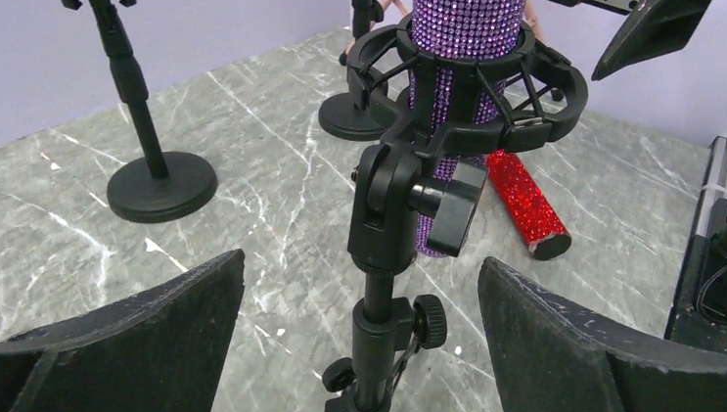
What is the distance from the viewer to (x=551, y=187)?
50.1 centimetres

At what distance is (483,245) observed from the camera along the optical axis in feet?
1.388

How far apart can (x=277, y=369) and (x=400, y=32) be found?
0.255 m

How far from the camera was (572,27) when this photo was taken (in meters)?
0.662

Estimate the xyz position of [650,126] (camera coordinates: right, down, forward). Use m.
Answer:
(0.464, -0.128, 0.664)

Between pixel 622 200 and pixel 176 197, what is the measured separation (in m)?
0.502

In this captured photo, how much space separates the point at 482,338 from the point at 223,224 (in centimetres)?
27.1

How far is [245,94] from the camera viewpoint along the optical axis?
2.122 ft

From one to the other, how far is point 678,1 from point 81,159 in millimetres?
586

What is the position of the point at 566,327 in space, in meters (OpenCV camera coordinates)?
(0.041, 0.025, 0.084)

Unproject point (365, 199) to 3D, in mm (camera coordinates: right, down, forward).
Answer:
(1, -2, 122)

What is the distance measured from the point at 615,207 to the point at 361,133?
0.320 meters

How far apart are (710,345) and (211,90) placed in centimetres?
67.7

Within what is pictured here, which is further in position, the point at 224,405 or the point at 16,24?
the point at 16,24

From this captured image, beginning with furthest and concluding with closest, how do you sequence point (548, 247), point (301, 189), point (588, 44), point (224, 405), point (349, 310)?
point (588, 44) > point (301, 189) > point (548, 247) > point (349, 310) > point (224, 405)

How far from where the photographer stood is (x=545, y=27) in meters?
0.688

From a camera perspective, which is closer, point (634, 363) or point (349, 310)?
point (634, 363)

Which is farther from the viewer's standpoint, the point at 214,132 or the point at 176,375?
the point at 214,132

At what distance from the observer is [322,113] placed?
1.923ft

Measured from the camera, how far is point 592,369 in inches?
2.71

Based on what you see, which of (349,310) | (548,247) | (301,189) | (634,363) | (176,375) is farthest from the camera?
(301,189)

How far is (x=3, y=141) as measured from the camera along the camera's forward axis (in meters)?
0.524

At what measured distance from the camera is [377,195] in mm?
118
